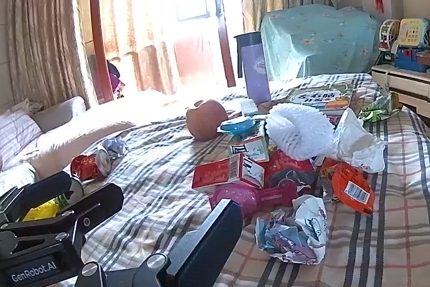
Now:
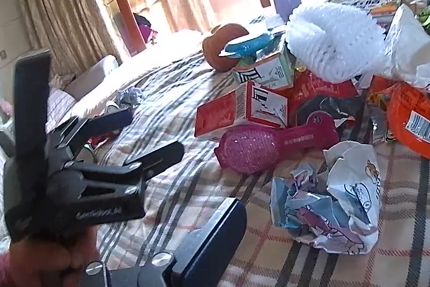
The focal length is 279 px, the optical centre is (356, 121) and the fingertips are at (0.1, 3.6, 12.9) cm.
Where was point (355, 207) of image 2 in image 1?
[311, 233]
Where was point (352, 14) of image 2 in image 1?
[313, 115]
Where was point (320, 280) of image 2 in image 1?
[287, 282]
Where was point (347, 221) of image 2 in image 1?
[306, 241]
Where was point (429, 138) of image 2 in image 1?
[360, 199]
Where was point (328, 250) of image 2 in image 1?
[293, 261]
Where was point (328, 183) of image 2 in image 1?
[295, 218]
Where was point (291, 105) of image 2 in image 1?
[266, 173]
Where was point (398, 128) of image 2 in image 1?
[339, 192]
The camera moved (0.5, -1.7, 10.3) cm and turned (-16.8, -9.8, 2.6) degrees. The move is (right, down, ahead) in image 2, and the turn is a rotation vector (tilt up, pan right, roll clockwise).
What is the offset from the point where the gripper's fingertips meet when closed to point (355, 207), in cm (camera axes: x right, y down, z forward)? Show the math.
In image 1: (311, 233)
Lens distortion: too large to triangulate
Depth ≈ 13.5 cm
Right of the camera = (x − centre x) × depth ÷ focal length = (355 − 356) × 13.5 ÷ 279 = 0.0 cm
Down from the camera = (y − centre y) × depth ÷ focal length = (207 − 121) × 13.5 ÷ 279 = 4.2 cm
From the fingertips = (right, down, depth) − fingertips = (0.0, 4.2, 13.5) − (0.1, 3.6, 12.9) = (-0.1, 0.6, 0.6) cm
Would closing now pinch that exact spot? yes
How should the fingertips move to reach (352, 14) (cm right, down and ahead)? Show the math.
In image 1: (313, 115)
Lens distortion: too large to triangulate
Depth ≈ 20.5 cm
Right of the camera ≈ -0.3 cm
Down from the camera ≈ -8.3 cm
From the fingertips = (right, down, depth) − fingertips = (-0.3, -8.3, 20.5) − (0.1, 3.6, 12.9) = (-0.4, -11.9, 7.6) cm
Would closing now pinch that exact spot? no
